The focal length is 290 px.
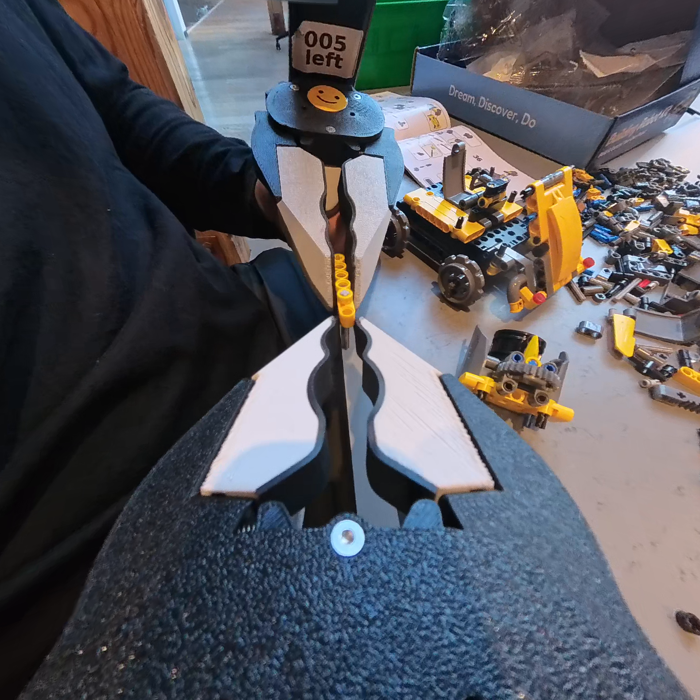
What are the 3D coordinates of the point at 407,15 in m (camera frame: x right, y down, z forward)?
(0.090, -0.523, 0.459)

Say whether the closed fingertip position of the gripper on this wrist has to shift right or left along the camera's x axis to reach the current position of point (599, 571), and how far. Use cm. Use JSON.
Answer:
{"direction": "right", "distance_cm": 4.4}

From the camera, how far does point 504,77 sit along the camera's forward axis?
1.273 ft

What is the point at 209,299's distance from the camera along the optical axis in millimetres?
206

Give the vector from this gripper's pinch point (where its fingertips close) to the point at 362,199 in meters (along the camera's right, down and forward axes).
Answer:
(0.007, -0.070, 0.012)

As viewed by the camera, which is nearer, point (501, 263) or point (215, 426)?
point (215, 426)

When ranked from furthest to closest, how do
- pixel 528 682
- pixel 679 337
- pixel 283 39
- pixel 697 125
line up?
pixel 283 39, pixel 697 125, pixel 679 337, pixel 528 682

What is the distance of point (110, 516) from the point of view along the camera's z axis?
134 mm

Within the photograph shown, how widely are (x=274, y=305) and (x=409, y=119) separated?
1.062 ft

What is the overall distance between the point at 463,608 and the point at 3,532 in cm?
16.8

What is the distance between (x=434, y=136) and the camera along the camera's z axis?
15.25 inches

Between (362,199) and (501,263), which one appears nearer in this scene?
(362,199)

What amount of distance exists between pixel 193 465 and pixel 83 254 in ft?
0.494

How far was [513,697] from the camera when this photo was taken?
3.6 centimetres

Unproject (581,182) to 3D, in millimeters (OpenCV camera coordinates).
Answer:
(263, -191, 334)

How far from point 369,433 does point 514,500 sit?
3.5 centimetres

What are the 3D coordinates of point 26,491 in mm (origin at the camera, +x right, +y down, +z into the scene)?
(-130, 57, 118)

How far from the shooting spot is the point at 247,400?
86 mm

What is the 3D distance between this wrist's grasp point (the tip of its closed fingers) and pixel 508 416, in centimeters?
12.0

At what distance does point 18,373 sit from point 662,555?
305mm

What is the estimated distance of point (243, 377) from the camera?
20.6 centimetres

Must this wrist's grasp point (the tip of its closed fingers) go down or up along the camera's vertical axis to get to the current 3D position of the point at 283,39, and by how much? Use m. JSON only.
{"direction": "up", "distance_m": 3.553}

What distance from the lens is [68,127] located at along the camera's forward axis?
16.1 centimetres

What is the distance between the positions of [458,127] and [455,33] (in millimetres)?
156

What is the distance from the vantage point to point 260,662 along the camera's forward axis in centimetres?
3.9

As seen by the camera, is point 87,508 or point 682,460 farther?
point 682,460

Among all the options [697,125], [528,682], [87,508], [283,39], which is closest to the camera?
[528,682]
